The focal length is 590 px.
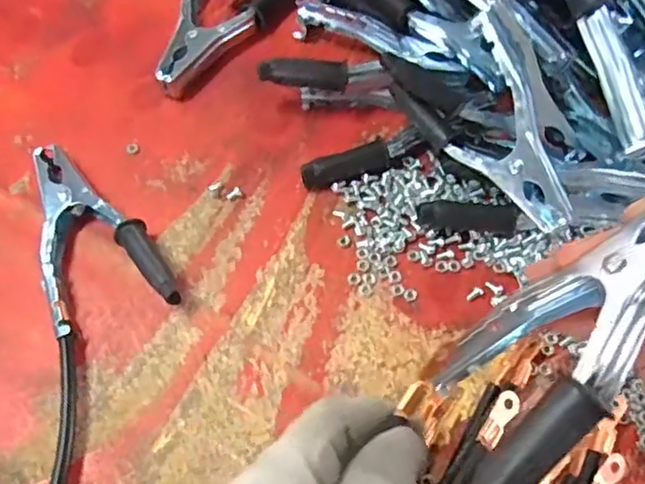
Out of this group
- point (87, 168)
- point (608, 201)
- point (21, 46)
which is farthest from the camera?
point (21, 46)

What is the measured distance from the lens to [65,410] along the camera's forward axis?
0.348 meters

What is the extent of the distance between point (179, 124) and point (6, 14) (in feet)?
0.608

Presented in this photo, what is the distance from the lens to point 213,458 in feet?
1.115

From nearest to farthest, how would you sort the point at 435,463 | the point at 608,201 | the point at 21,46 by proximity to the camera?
the point at 435,463, the point at 608,201, the point at 21,46

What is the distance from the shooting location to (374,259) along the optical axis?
391mm

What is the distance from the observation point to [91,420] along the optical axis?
0.348 metres

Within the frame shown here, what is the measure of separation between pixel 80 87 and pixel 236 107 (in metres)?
0.123

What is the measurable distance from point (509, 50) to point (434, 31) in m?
0.071

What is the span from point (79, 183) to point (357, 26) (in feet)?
0.757

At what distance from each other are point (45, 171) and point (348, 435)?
28.7 cm

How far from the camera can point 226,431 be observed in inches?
13.63

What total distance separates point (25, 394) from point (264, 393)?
14.7cm

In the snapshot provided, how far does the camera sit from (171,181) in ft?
1.375

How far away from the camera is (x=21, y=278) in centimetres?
38.8

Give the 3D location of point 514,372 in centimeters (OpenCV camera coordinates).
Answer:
(11.4, 7.9, 35.1)

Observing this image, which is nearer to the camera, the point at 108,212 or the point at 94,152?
the point at 108,212

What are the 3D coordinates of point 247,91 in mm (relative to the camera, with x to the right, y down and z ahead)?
(-58, -113, 457)

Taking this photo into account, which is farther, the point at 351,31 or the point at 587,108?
the point at 351,31

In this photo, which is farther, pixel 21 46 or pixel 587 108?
pixel 21 46

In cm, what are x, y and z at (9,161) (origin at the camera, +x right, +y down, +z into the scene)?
(-22.6, -5.7, 42.9)

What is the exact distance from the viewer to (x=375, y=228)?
39.8 centimetres

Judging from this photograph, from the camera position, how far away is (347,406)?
0.246 metres
